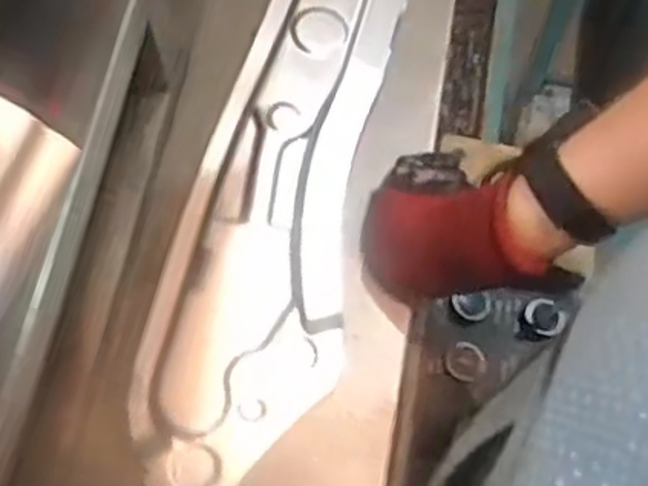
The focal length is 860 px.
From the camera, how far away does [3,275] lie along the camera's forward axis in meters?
0.314

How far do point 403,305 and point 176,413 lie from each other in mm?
174

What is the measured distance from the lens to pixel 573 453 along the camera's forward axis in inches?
10.63

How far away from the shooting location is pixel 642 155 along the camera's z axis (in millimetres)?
453

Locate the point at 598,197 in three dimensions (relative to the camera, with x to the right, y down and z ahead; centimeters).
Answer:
(14.8, -2.5, 46.7)

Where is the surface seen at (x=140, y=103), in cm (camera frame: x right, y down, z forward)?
(-13.5, -10.3, 63.3)

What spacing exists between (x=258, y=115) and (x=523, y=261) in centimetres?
23.3

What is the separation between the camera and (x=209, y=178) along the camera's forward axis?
0.619m

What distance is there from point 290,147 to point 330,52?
87 mm

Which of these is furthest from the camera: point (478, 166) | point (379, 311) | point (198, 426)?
point (478, 166)

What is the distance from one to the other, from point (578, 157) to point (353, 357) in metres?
0.207

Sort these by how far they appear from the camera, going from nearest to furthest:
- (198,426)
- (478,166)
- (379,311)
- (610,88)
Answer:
(198,426) → (379,311) → (478,166) → (610,88)

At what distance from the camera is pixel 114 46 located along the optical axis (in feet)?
1.819

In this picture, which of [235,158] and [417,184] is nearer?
[417,184]

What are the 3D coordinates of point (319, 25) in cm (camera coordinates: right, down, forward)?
(-0.4, -16.8, 66.6)

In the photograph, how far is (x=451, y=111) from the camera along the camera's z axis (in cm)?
100.7

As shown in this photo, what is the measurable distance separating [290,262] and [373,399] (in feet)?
0.357

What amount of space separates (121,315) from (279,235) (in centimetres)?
12.2

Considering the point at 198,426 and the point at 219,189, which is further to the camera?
the point at 219,189

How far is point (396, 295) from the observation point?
1.989ft

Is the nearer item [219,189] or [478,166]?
[219,189]

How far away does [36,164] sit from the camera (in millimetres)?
321

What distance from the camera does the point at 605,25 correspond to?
4.173ft
